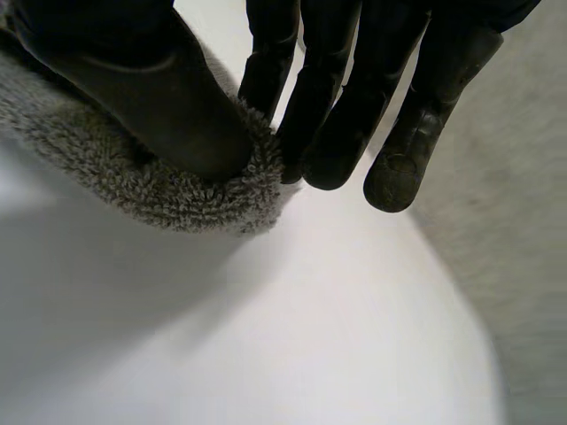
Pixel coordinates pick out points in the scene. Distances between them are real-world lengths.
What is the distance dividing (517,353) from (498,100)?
0.451 meters

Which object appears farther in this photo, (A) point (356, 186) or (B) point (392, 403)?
(A) point (356, 186)

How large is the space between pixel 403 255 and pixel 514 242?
0.194m

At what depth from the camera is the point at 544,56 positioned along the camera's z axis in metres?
0.521

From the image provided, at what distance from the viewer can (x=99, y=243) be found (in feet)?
0.980

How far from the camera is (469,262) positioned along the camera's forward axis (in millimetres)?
632

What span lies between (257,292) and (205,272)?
64 millimetres

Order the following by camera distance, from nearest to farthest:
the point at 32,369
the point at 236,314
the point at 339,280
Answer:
the point at 32,369, the point at 236,314, the point at 339,280

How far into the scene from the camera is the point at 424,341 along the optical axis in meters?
0.540

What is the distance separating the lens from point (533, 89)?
536mm

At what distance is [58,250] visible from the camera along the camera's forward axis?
0.277 metres

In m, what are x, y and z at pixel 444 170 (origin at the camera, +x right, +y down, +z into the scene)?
(0.291, -0.070, 0.618)

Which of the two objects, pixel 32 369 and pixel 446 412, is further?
pixel 446 412

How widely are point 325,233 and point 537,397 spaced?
0.531m

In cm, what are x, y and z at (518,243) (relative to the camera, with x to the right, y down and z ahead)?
(40.6, 5.7, 58.9)

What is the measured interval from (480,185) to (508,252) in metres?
0.127

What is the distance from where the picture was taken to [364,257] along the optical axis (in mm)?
517

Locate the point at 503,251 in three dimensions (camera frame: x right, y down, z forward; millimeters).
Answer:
(388, 72, 601)

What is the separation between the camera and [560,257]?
0.566 metres

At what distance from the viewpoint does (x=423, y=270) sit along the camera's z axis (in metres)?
0.609

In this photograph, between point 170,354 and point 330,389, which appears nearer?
point 170,354

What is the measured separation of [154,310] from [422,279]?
18.04 inches

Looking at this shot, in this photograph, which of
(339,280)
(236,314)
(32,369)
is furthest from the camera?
(339,280)
